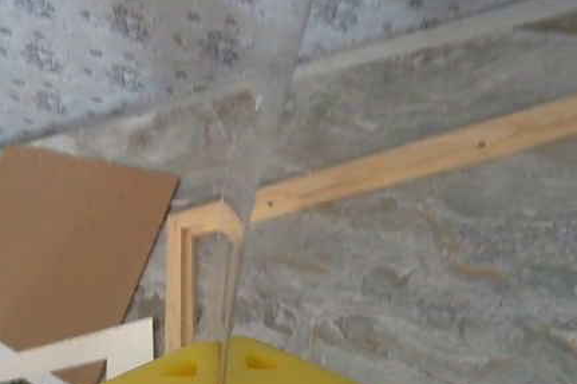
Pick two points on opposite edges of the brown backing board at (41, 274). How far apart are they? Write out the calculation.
True size ≈ 20.6 cm
Opposite edges: (11, 347), (89, 161)
Size in pixels = √((89 - 11)² + (347 - 161)²) = 202 px
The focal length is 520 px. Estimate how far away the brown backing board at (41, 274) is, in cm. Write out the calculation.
Depth = focal length · true size / size in pixels = 520 · 20.6 / 202 = 53.0 cm
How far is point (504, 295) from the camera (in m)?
0.314
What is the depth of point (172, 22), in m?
0.466
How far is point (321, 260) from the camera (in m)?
0.386
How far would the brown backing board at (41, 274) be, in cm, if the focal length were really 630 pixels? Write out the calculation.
Depth = focal length · true size / size in pixels = 630 · 20.6 / 202 = 64.2 cm
